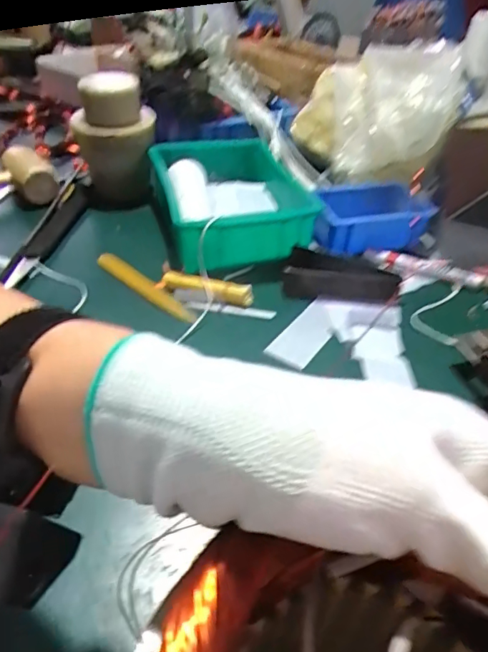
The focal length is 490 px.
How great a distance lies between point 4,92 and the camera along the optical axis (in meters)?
0.901

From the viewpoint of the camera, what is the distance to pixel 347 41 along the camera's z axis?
1.297 m

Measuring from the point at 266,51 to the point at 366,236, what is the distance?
492 millimetres

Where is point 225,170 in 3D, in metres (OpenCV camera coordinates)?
(-0.027, -0.224, 0.704)

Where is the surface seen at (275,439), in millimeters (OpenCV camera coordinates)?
(9, 32, 136)

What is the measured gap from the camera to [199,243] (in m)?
0.526

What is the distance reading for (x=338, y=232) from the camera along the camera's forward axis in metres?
0.581

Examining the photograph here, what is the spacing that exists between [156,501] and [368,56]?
67.8 cm

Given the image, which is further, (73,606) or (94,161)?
(94,161)

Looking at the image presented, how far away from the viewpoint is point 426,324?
0.524m

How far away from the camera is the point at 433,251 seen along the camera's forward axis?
63.1cm

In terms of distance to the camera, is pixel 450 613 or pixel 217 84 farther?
pixel 217 84

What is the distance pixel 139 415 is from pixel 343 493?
2.62 inches

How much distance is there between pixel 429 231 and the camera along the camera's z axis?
0.637 m

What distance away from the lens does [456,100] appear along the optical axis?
2.034 ft

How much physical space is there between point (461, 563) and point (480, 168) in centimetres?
53.1

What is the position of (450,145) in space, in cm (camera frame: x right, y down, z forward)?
(23.8, -20.9, 56.2)

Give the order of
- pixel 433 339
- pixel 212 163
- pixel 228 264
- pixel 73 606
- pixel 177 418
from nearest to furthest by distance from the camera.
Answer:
1. pixel 177 418
2. pixel 73 606
3. pixel 433 339
4. pixel 228 264
5. pixel 212 163

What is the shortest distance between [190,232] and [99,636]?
0.362 meters

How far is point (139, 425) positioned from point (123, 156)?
0.547 metres

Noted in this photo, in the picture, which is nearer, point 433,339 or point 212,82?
point 433,339

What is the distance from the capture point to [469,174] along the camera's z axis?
56.4cm

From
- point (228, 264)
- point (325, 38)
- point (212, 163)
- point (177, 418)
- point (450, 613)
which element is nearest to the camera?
point (177, 418)
